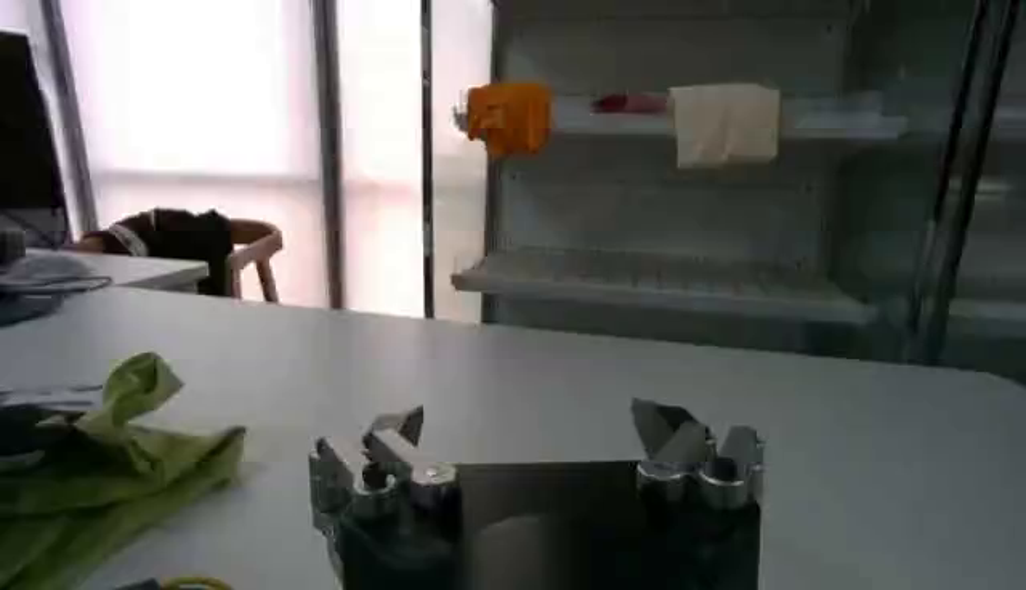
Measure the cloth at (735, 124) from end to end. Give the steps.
Physical size ≈ 19.3 cm
Endpoints: (675, 128), (778, 122)
Size in the image = √((778 - 675)² + (128 - 122)²) = 103 px
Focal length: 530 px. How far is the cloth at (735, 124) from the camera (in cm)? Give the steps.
Distance = focal length · physical size / size in the image = 530 · 19.3 / 103 = 99.3 cm
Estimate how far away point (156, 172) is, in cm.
218.7
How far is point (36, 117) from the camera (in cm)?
102.4
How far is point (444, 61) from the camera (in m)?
1.13
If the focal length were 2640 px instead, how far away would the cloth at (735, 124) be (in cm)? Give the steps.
Distance = focal length · physical size / size in the image = 2640 · 19.3 / 103 = 494.7 cm
